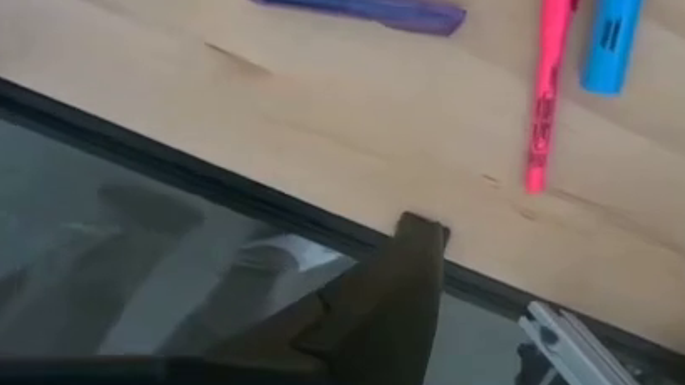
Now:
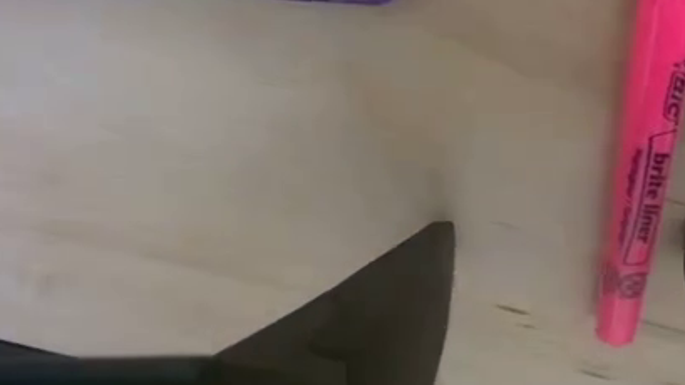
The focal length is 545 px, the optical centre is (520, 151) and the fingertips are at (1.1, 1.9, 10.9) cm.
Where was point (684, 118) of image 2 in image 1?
[558, 86]
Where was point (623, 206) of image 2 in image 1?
[534, 123]
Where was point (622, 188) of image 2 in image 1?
[534, 114]
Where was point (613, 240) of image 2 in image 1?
[531, 140]
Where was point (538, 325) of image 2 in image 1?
[500, 186]
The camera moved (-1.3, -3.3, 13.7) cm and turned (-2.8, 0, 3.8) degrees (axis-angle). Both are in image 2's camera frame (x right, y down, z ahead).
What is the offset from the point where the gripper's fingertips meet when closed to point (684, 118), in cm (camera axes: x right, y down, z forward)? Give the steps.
Same point in image 1: (558, 86)
Lens distortion: small
Corrected for the turn = (558, 86) rotated by (2.8, 0, -3.8) degrees = (553, 56)
Disparity in x = 553 - 684 = -131 px
Pixels from centre = 553 - 520 = 33 px
Depth = (focal length × move right - pixels from centre × move ahead) / disparity = (545 × (-1.3) - 33 × 13.7) / (-131) = (-708.5 - 452.1) / (-131) = -1160.6 / (-131) = 8.9 cm
Right of the camera = (x - centre x) × depth / focal length = (684 - 520) × 8.9 / 545 = 2.7 cm
Down from the camera = (y - centre y) × depth / focal length = (118 - 151) × 8.9 / 545 = -0.5 cm
Offset = (right, down, depth) - fingertips = (2.7, -0.5, 8.9) - (1.1, 1.9, 10.9) = (1.6, -2.4, -2.0) cm
Between the fingers? no
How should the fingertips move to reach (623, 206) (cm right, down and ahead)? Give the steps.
Same point in image 1: (534, 123)
Lens distortion: small
Corrected for the turn = (534, 123) rotated by (2.8, 0, -3.8) degrees = (531, 95)
Disparity in y = 95 - 206 = -111 px
Pixels from centre = 95 - 151 = -56 px
Depth = (focal length × move down - pixels from centre × move ahead) / disparity = (545 × (-3.3) - (-56) × 13.7) / (-111) = (-1798.5 - (-767.2)) / (-111) = -1031.3 / (-111) = 9.3 cm
Right of the camera = (x - centre x) × depth / focal length = (623 - 520) × 9.3 / 545 = 1.8 cm
Down from the camera = (y - centre y) × depth / focal length = (206 - 151) × 9.3 / 545 = 0.9 cm
Offset = (right, down, depth) - fingertips = (1.8, 0.9, 9.3) - (1.1, 1.9, 10.9) = (0.7, -1.0, -1.6) cm
Between the fingers? maybe
